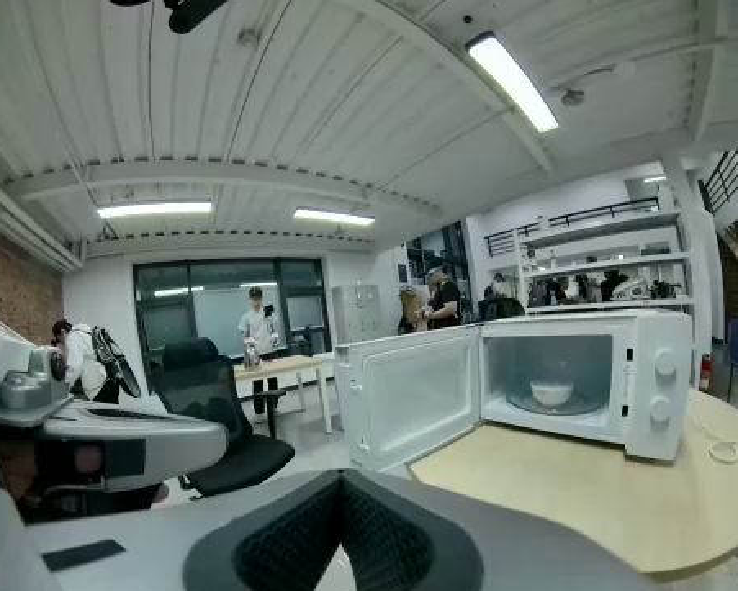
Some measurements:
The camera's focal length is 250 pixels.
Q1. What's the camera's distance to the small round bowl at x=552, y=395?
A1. Somewhere near 47.9 centimetres.

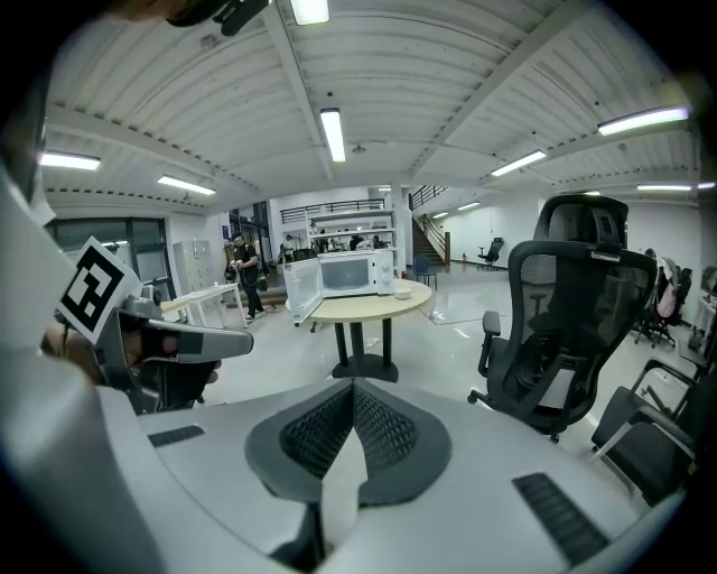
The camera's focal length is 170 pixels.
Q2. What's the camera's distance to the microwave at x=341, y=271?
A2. Somewhere near 105.2 centimetres.

